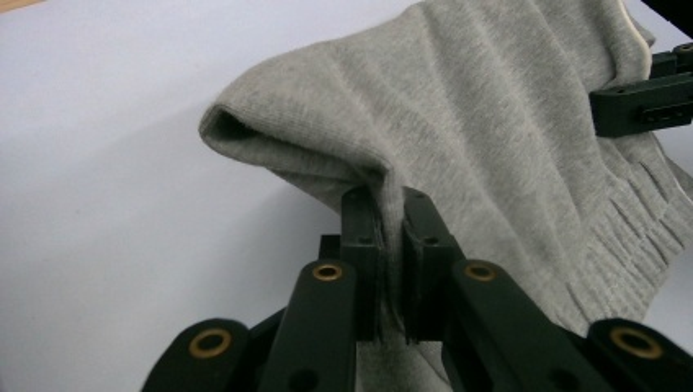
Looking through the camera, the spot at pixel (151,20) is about 25.3 centimetres away.
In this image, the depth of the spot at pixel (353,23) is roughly 29.0 centimetres.
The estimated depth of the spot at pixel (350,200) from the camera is 9.6 centimetres.
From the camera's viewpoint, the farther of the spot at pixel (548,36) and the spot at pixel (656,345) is the spot at pixel (548,36).
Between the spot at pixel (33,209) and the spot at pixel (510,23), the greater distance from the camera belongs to the spot at pixel (33,209).
